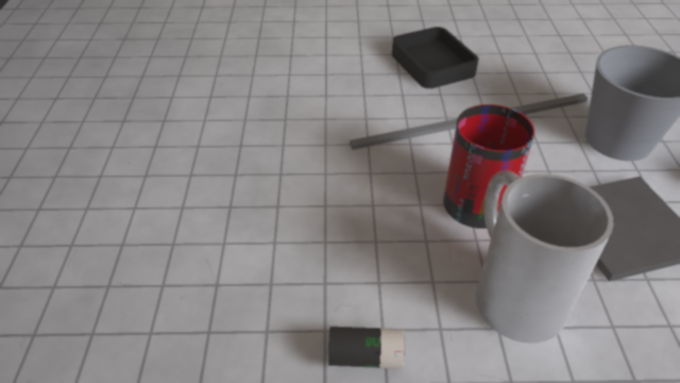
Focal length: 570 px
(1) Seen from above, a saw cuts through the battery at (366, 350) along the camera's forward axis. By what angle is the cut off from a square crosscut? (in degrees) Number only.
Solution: 3
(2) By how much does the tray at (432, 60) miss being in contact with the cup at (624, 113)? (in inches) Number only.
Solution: 5
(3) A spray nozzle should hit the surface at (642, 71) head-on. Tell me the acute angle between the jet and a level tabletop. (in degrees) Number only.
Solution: 10
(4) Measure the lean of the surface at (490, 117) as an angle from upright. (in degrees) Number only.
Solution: 0
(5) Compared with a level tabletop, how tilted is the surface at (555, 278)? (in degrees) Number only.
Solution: 90
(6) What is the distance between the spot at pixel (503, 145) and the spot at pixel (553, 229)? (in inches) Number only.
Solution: 4
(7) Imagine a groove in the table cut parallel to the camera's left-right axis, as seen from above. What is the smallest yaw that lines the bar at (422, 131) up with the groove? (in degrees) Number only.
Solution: 17
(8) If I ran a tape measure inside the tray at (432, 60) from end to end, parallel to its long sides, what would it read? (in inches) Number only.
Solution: 3
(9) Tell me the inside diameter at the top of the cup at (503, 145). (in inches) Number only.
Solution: 2
